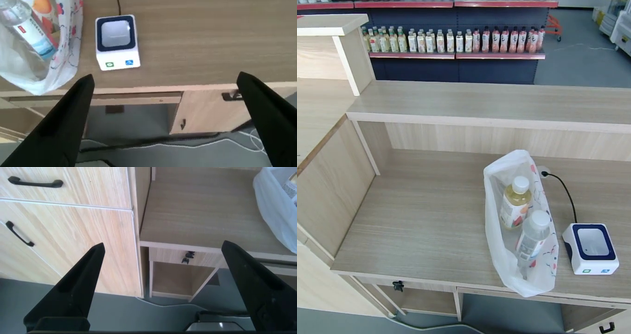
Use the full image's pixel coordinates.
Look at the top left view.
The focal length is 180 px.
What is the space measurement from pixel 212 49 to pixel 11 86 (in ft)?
1.617

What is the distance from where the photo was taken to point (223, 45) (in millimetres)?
472

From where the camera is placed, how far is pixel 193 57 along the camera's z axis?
45.5 cm

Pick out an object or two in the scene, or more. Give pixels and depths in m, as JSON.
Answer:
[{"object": "scanner", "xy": [116, 41], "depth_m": 0.411}, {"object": "bag", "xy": [5, 55], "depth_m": 0.374}]

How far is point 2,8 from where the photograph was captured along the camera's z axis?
0.301 meters

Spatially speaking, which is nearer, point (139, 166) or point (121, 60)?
point (121, 60)

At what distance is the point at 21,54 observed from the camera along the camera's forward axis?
39.5 cm

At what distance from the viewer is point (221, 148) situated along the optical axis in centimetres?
102.9

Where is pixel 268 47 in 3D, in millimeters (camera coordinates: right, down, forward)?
(311, -93, 469)

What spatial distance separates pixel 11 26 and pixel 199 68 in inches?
15.25

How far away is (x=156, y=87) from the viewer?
1.403ft

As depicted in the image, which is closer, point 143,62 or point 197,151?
point 143,62

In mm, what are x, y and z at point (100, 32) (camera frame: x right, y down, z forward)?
(-109, -116, 420)

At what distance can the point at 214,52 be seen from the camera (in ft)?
1.511

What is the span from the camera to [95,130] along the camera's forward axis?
108.4 centimetres

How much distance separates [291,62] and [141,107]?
82.3 cm

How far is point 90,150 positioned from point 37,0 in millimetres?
846

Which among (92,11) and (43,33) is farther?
(92,11)
